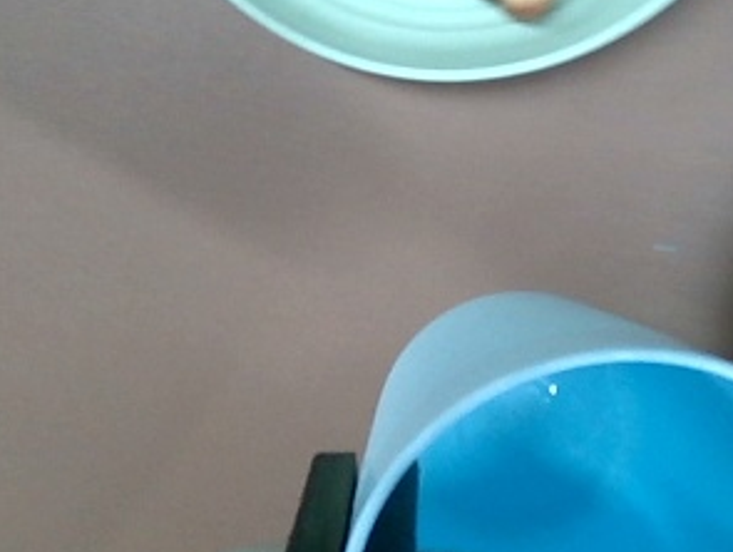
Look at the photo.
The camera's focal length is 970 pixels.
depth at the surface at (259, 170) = 317 mm
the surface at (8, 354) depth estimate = 343 mm
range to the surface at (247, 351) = 334 mm
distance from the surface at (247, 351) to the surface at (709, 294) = 156 mm
